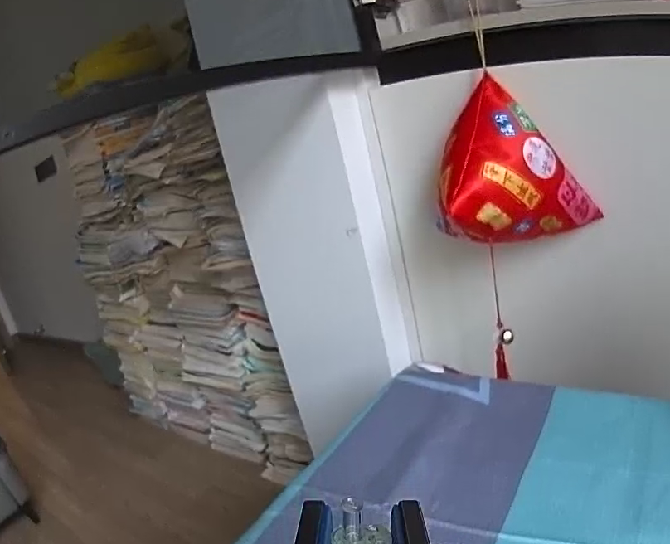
which farther the surface at [48, 182] vs the surface at [463, 337]: surface at [48, 182]
closer to viewer the surface at [478, 191] vs the surface at [60, 313]: surface at [478, 191]
the red hanging ornament at [509, 172] depth value (cm): 48.6
